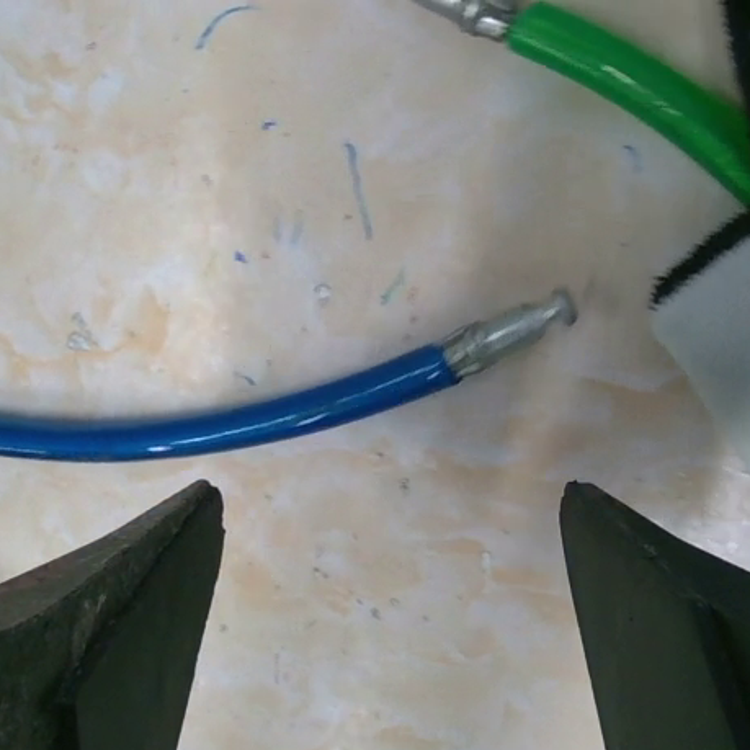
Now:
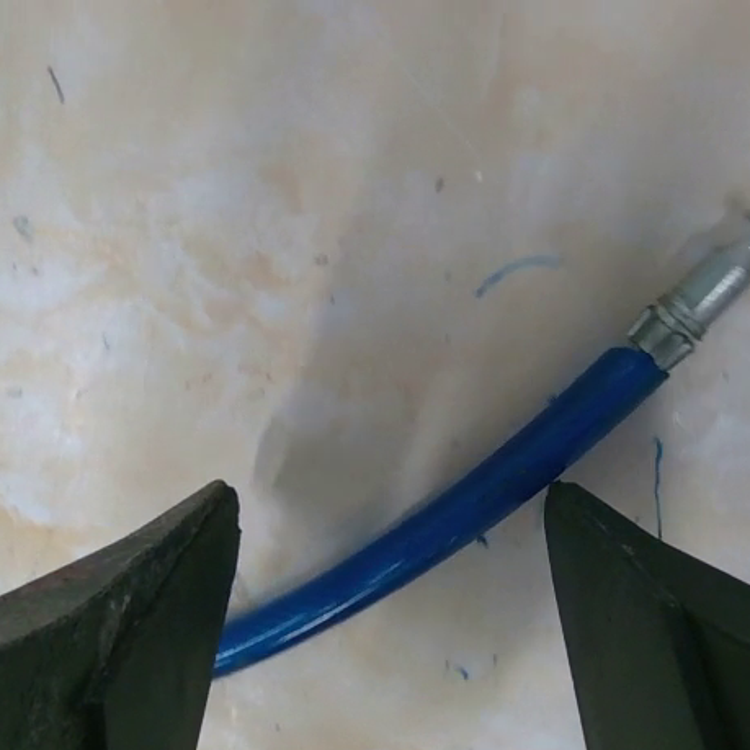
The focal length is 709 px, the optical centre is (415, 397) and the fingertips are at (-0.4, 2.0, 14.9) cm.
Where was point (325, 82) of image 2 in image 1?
out of view
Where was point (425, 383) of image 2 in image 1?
[177, 130]
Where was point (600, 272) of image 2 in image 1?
[280, 8]
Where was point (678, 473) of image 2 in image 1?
[371, 169]
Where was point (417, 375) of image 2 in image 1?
[168, 125]
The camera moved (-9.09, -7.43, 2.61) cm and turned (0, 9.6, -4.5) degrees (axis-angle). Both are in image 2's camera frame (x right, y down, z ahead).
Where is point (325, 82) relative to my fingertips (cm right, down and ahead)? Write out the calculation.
Same point in image 1: out of view, so can't triangulate
Estimated depth ≈ 13.9 cm
Right of the camera = (x − centre x) × depth ÷ focal length = (325 − 415) × 13.9 ÷ 709 = -1.8 cm
Down from the camera = (y − centre y) × depth ÷ focal length = (82 − 397) × 13.9 ÷ 709 = -6.2 cm
From the fingertips = (right, down, depth) − fingertips = (-1.8, -6.2, 13.9) − (-0.4, 2.0, 14.9) = (-1.4, -8.2, -1.0) cm
If I closed now, would that point be between the fingertips? no
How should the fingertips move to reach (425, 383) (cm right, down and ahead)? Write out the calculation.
Same point in image 1: (177, 130)
Lens distortion: small
With the camera's turn undone = (177, 130) rotated by (0, -9.6, 4.5) degrees = (60, 87)
Shift in x = 60 − 425 = -365 px
Pixels from centre = 60 − 415 = -355 px
Depth = (focal length × move right − pixels from centre × move ahead) ÷ shift = (709 × (-9.09) − (-355) × 2.61) ÷ (-365) = (-6444.81 − (-926.55)) ÷ (-365) = -5518.26 ÷ (-365) = 15.1 cm
Right of the camera = (x − centre x) × depth ÷ focal length = (425 − 415) × 15.1 ÷ 709 = 0.2 cm
Down from the camera = (y − centre y) × depth ÷ focal length = (383 − 397) × 15.1 ÷ 709 = -0.3 cm
From the fingertips = (right, down, depth) − fingertips = (0.2, -0.3, 15.1) − (-0.4, 2.0, 14.9) = (0.6, -2.3, 0.2) cm
If I closed now, would that point be between the fingertips? no
